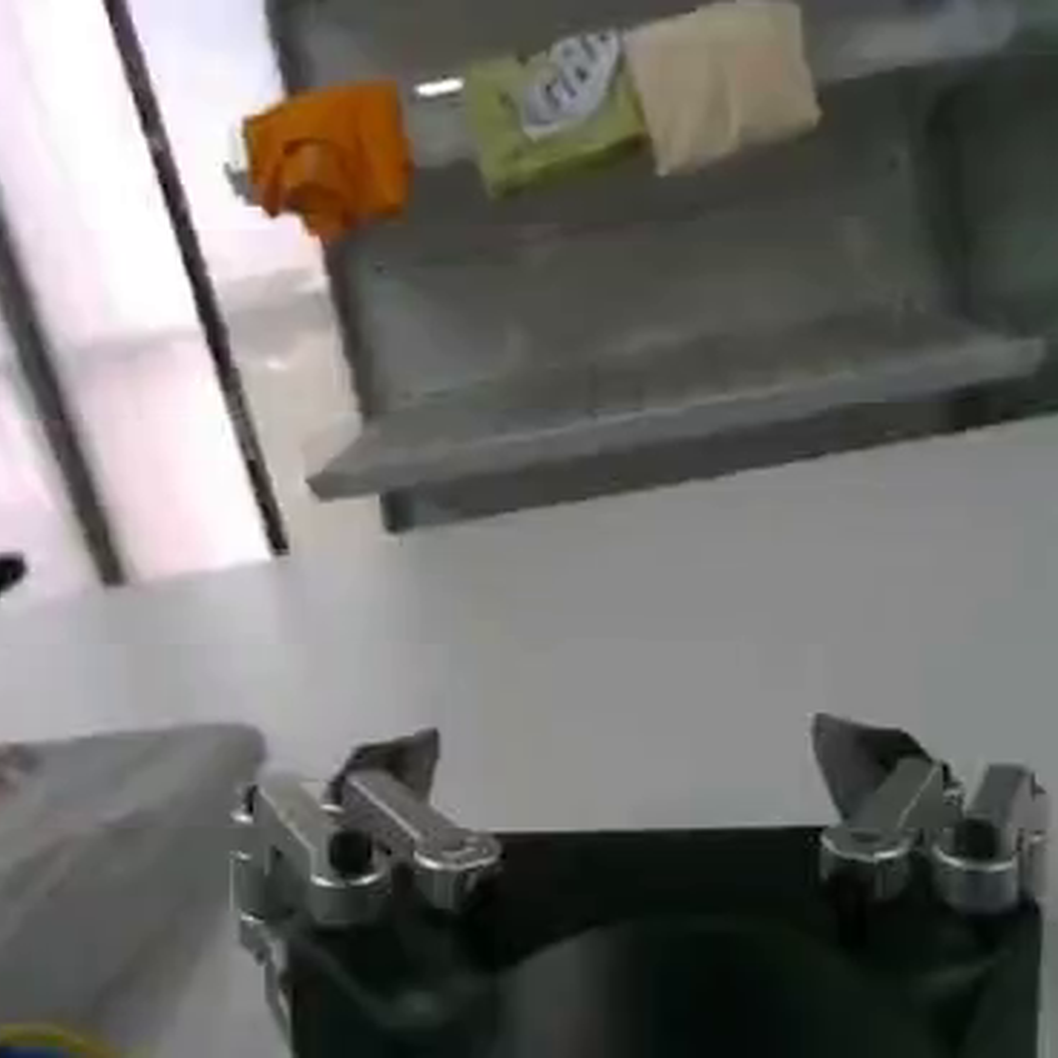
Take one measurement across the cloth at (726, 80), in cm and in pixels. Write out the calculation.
Actual size ≈ 18.4 cm
Opposite edges: (642, 104), (805, 58)
Apparent size = √((805 - 642)² + (104 - 58)²) = 169 px
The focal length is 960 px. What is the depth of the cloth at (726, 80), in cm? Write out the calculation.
Distance = focal length · actual size / apparent size = 960 · 18.4 / 169 = 104.5 cm
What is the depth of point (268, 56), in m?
1.567
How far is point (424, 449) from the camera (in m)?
1.186
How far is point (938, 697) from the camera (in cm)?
32.7
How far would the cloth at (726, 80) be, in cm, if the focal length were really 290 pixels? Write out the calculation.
Distance = focal length · actual size / apparent size = 290 · 18.4 / 169 = 31.6 cm
